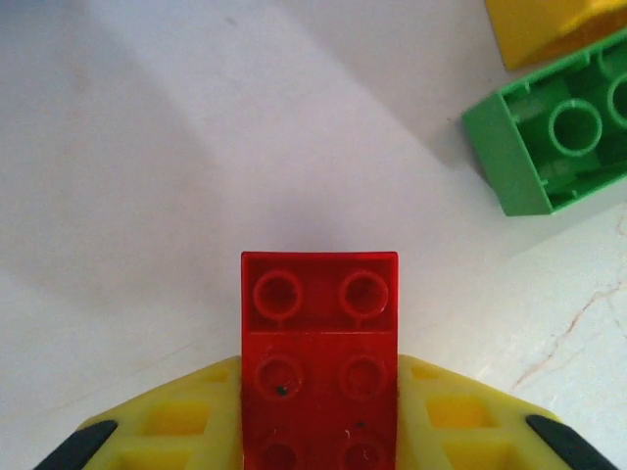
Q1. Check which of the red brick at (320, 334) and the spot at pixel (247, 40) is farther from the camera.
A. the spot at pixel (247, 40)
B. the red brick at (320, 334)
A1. A

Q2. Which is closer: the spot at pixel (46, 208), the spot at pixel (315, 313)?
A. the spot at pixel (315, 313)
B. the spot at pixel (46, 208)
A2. A

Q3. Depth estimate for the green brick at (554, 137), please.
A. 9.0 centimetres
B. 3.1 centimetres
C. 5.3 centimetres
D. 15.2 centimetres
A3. A

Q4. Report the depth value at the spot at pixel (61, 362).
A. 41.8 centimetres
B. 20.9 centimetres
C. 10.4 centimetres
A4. C

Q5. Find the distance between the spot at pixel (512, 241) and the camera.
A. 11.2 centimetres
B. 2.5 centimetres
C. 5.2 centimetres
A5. A

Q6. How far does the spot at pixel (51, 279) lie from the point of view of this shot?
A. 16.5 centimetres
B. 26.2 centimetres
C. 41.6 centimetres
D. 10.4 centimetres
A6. D

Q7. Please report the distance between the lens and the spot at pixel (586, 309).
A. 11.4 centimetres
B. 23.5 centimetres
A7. A

